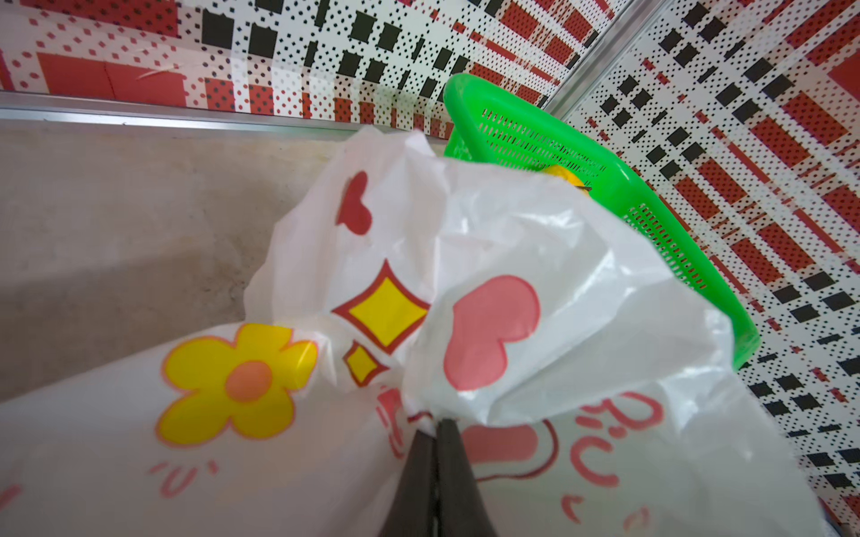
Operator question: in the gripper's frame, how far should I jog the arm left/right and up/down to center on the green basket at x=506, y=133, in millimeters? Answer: right: 74 and up: 62
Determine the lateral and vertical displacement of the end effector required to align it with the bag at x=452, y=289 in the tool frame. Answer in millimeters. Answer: right: 5 and up: 42
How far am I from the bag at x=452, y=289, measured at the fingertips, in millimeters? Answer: 44
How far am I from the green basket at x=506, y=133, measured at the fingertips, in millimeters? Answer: 285
